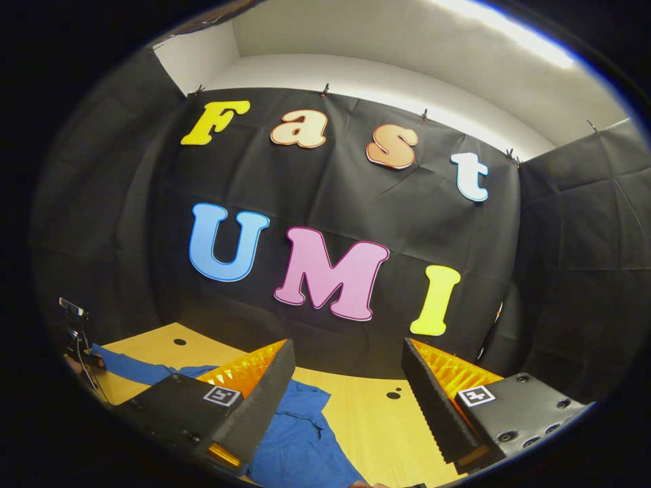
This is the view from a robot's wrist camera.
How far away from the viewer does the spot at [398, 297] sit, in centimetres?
70 centimetres

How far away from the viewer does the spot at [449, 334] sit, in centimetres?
69 centimetres

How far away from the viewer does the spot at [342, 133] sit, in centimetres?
78 centimetres

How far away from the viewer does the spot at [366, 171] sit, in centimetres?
76 centimetres

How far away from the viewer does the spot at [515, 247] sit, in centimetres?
72 centimetres

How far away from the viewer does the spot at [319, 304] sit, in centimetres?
70 centimetres

